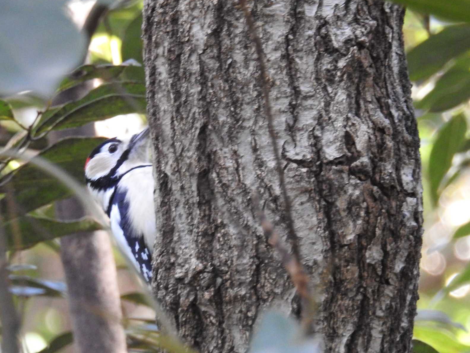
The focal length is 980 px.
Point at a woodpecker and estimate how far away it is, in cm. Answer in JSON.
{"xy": [126, 195], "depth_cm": 95.3}
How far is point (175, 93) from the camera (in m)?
0.62
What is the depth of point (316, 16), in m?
0.60
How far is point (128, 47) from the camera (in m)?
0.81
